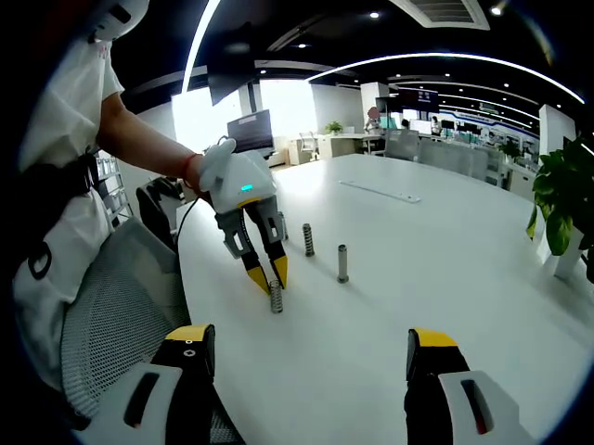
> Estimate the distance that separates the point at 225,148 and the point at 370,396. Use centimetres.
28.4
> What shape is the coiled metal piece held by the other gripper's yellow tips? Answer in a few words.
A coiled cylinder
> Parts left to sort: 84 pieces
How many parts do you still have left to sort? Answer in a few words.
84 pieces
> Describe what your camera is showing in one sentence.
A person in white uses a handheld gripper with yellow tips on a small metal spring at a white table, with other small upright metal parts nearby and a bright office behind.
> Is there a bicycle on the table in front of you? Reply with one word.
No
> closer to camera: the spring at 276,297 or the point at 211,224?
spring at 276,297
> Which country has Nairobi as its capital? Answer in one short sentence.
Nairobi is the capital of Kenya.
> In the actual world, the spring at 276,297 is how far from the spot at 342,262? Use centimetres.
10.3
